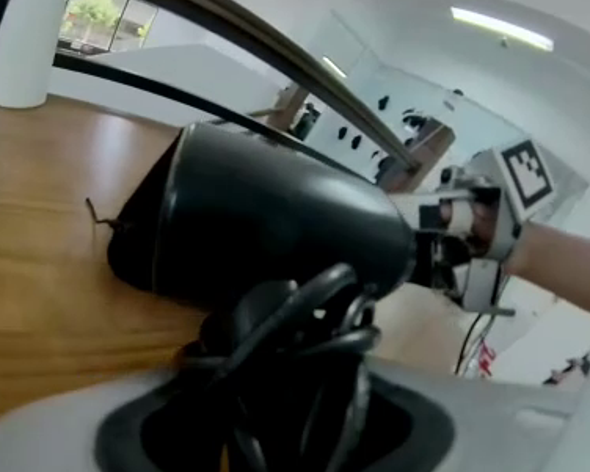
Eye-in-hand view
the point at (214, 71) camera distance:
1.6 m
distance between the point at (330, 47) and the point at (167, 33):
3.3 m
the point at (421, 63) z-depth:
2.7 m
